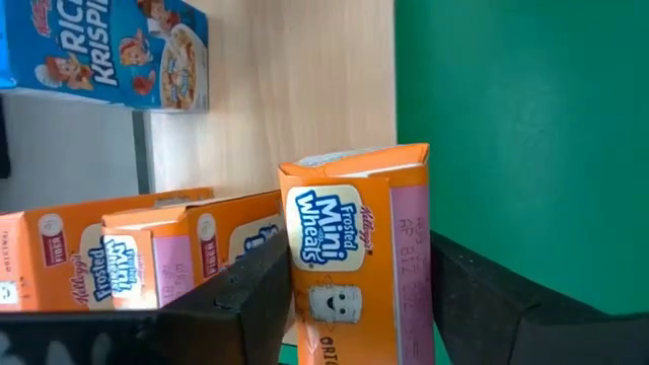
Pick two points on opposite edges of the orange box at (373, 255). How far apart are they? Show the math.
True size ~ 3.6 cm
Edges: (292, 257), (430, 254)
Size in pixels = sqrt((430 - 292)**2 + (257 - 254)**2) = 138 px
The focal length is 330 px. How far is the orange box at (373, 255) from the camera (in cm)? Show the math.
Distance from the camera = focal length * true size / size in pixels = 330 * 3.6 / 138 = 8.6 cm
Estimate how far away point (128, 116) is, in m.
1.545
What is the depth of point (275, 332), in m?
0.080
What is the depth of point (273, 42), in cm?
22.2
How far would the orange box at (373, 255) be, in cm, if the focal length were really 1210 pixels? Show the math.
Distance from the camera = focal length * true size / size in pixels = 1210 * 3.6 / 138 = 31.6 cm
